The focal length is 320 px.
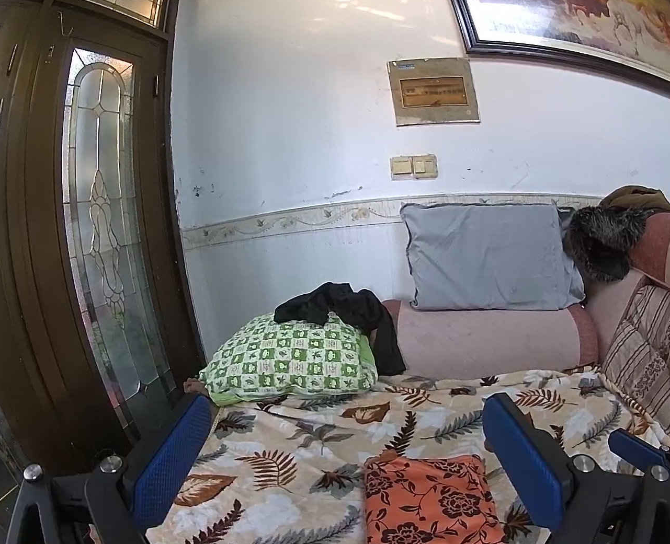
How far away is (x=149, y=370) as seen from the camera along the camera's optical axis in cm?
111.7

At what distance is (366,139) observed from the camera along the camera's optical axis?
3.804 ft

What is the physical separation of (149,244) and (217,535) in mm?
1116

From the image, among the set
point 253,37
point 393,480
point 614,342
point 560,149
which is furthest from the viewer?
point 253,37

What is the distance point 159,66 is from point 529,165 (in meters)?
1.671

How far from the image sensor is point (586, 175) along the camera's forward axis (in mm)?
951

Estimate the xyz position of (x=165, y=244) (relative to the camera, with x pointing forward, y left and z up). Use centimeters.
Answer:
(126.8, 74.1, 13.5)

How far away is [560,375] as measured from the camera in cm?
78.9

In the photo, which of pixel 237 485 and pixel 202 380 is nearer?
pixel 237 485

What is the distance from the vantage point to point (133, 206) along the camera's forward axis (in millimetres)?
1092

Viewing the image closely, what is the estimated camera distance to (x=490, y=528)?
0.343 m

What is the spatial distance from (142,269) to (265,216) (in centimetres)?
56.7

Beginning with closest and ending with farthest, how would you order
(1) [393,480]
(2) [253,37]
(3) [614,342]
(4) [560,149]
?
(1) [393,480] < (3) [614,342] < (4) [560,149] < (2) [253,37]

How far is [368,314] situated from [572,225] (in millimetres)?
829

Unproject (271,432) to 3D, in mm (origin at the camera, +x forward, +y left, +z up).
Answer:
(761, 171, -421)

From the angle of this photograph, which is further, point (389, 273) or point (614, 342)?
point (389, 273)

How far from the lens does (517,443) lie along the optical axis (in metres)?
0.080

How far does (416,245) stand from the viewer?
3.532 feet

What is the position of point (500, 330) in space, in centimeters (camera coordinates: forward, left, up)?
(90.9, -52.5, -17.7)

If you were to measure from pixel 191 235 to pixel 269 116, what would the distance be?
0.662 meters

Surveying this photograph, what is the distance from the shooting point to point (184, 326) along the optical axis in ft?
4.450

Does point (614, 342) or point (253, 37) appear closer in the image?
point (614, 342)

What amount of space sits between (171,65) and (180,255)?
982 mm
